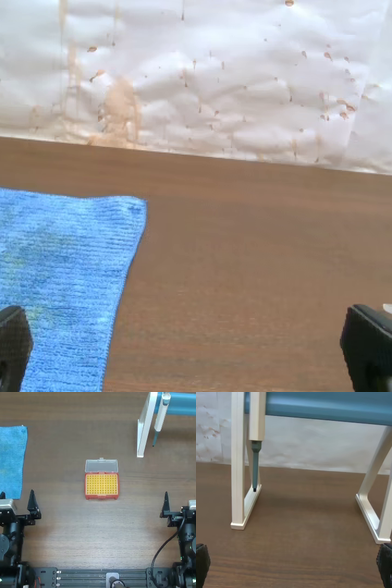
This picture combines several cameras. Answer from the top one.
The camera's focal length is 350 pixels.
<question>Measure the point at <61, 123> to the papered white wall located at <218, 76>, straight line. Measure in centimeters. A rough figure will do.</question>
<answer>28 cm</answer>
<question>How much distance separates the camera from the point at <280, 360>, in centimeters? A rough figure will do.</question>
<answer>29 cm</answer>
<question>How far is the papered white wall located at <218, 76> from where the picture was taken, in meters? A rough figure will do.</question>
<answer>0.57 m</answer>
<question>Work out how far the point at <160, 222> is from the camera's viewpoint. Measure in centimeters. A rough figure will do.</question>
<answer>43 cm</answer>
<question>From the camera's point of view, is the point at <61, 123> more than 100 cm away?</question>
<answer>no</answer>
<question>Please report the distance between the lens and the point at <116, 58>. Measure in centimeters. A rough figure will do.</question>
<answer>56 cm</answer>
